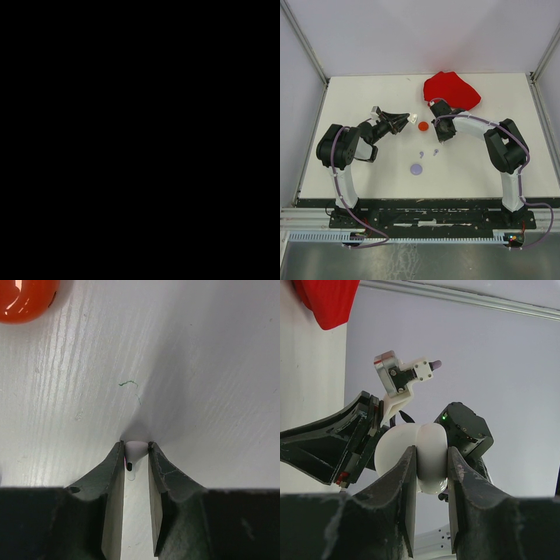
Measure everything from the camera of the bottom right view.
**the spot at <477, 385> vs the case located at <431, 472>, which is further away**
spot at <477, 385>

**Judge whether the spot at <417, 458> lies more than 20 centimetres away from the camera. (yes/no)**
no

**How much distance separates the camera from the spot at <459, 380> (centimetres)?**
84.9

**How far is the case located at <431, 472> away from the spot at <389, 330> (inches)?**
29.2

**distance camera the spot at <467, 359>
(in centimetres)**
84.2

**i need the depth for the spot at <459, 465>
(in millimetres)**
106

